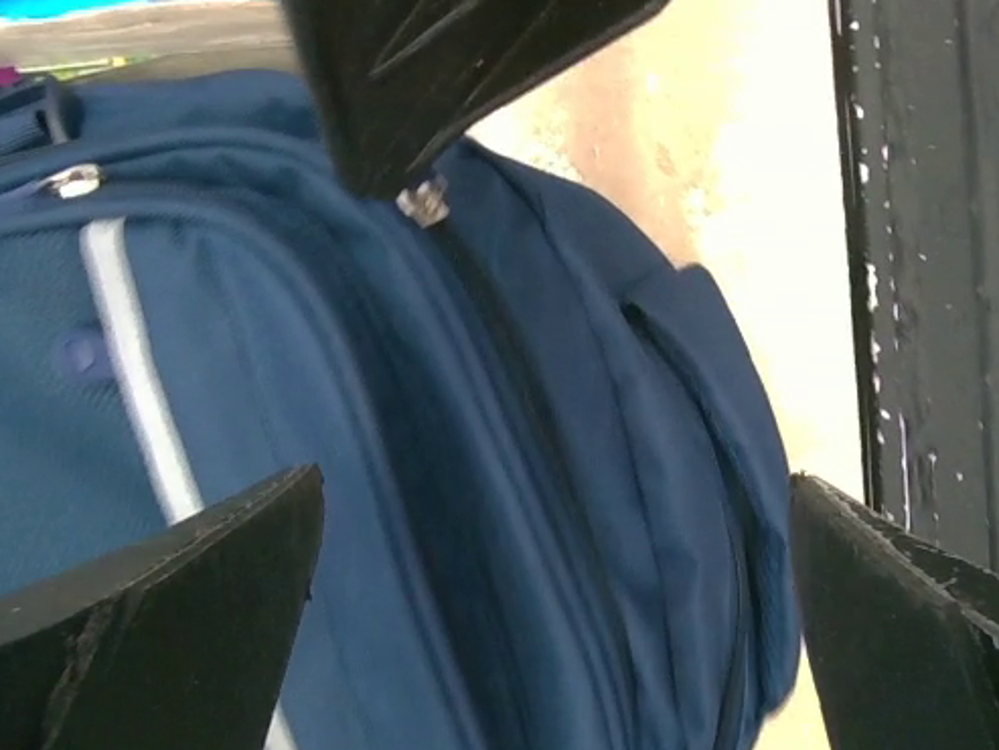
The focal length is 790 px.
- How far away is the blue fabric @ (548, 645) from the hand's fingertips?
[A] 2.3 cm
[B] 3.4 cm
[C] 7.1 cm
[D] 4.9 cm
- [C]
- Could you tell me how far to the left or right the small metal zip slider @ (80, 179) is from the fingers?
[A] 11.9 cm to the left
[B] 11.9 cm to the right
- [A]
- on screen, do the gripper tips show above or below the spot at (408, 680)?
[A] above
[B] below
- [A]
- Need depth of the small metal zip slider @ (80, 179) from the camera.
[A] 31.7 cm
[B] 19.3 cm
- [B]
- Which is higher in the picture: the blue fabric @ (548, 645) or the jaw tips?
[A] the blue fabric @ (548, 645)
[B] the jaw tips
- [B]
